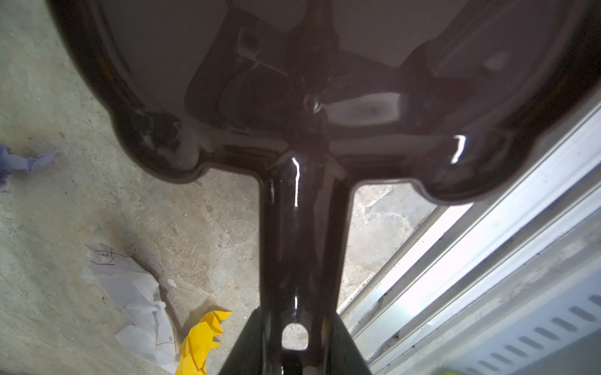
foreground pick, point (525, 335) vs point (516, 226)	Point (516, 226)
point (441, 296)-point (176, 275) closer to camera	Point (441, 296)
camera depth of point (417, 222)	12.1 cm
